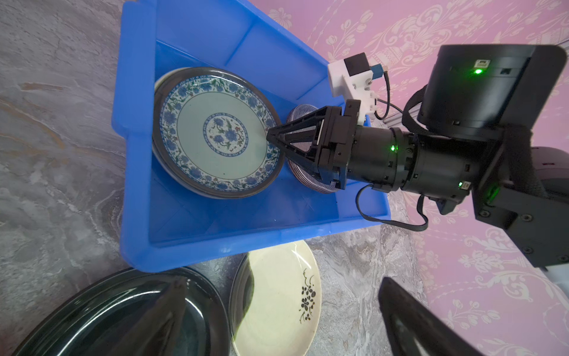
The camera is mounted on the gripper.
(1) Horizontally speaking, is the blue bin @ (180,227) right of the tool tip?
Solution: no
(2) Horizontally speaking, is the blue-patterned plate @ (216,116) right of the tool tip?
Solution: no
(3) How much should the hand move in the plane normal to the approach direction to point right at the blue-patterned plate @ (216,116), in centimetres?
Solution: It's 8.0 cm left and 3.8 cm up in the gripper's frame.
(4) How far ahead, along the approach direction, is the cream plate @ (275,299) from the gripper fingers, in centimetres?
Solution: I'd say 10.4 cm.
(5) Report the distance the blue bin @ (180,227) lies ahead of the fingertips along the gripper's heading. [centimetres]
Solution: 9.9 cm along the approach axis.
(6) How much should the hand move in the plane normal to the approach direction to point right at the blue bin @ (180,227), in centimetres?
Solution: In the gripper frame, pointing the fingers straight at the blue bin @ (180,227) calls for a shift of 10.5 cm left and 5.1 cm down.
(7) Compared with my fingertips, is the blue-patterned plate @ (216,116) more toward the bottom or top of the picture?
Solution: The blue-patterned plate @ (216,116) is closer to the top edge than the fingertips.
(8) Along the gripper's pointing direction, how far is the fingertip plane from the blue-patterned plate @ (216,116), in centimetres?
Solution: 18.4 cm.
